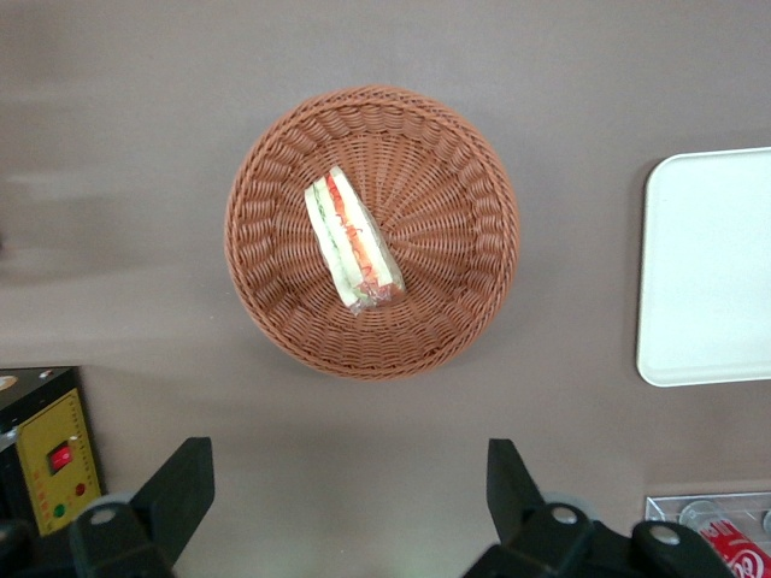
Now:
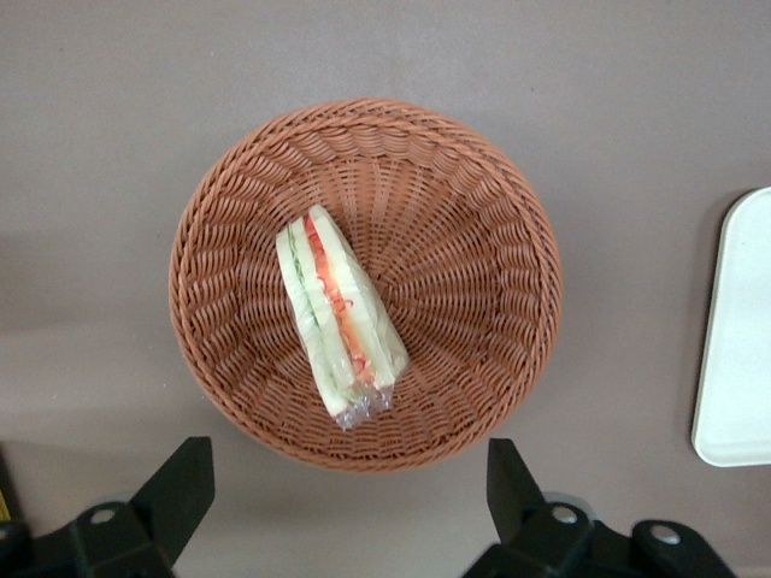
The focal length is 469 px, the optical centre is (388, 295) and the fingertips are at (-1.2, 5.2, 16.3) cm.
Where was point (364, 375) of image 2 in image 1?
[370, 277]
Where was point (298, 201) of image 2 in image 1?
[320, 166]
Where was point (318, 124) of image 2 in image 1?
[337, 104]
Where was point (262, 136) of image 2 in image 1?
[297, 113]
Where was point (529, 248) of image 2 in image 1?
[494, 197]
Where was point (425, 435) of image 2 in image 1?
[418, 351]
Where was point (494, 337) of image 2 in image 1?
[471, 274]
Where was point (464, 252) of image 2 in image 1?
[446, 205]
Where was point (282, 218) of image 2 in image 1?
[309, 179]
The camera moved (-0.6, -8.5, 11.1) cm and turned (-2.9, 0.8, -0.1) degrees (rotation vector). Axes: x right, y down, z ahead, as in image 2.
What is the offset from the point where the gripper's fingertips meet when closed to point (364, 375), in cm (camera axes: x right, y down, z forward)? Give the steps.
In image 1: (370, 277)
Lens distortion: small
Corrected for the turn = (370, 277) rotated by (2.9, -0.8, 0.1) degrees = (363, 253)
Parallax in y = 253 - 375 = -122 px
Pixels from centre = 253 - 295 = -42 px
Depth = (focal length * move down - pixels from centre * move ahead) / parallax = (469 * (-8.5) - (-42) * 11.1) / (-122) = (-3986.5 - (-466.2)) / (-122) = -3520.3 / (-122) = 28.9 cm
Right of the camera = (x - centre x) * depth / focal length = (364 - 388) * 28.9 / 469 = -1.5 cm
Down from the camera = (y - centre y) * depth / focal length = (375 - 295) * 28.9 / 469 = 4.9 cm
Offset = (right, down, depth) - fingertips = (-1.5, 4.9, 28.9) - (-1.2, 5.2, 16.3) = (-0.3, -0.3, 12.6) cm
Between the fingers? no
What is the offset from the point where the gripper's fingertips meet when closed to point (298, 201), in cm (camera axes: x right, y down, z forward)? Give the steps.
In image 1: (320, 166)
Lens distortion: small
Corrected for the turn = (320, 166) rotated by (2.9, -0.8, 0.1) degrees = (312, 140)
Parallax in y = 140 - 201 = -61 px
Pixels from centre = 140 - 295 = -155 px
Depth = (focal length * move down - pixels from centre * move ahead) / parallax = (469 * (-8.5) - (-155) * 11.1) / (-61) = (-3986.5 - (-1720.5)) / (-61) = -2266 / (-61) = 37.1 cm
Right of the camera = (x - centre x) * depth / focal length = (298 - 388) * 37.1 / 469 = -7.1 cm
Down from the camera = (y - centre y) * depth / focal length = (201 - 295) * 37.1 / 469 = -7.4 cm
Offset = (right, down, depth) - fingertips = (-7.1, -7.4, 37.1) - (-1.2, 5.2, 16.3) = (-5.9, -12.6, 20.8) cm
Between the fingers? no
